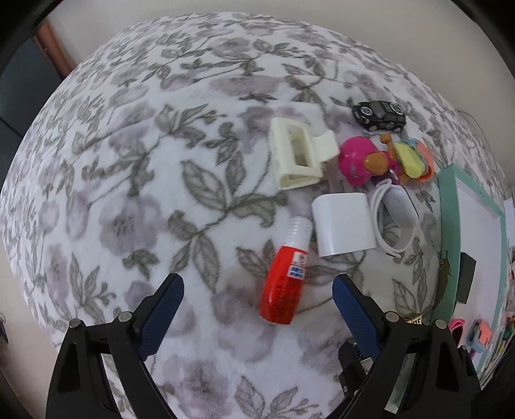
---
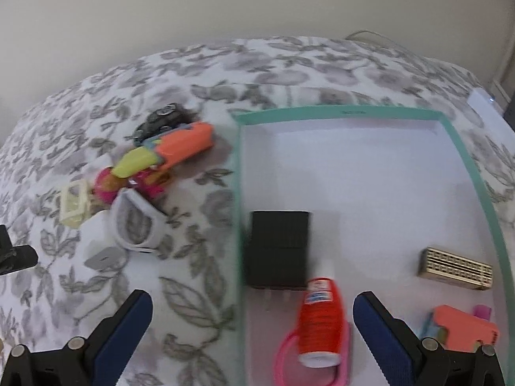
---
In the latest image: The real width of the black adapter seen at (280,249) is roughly 0.04 m.
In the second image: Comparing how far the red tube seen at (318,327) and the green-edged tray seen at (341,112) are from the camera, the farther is the green-edged tray.
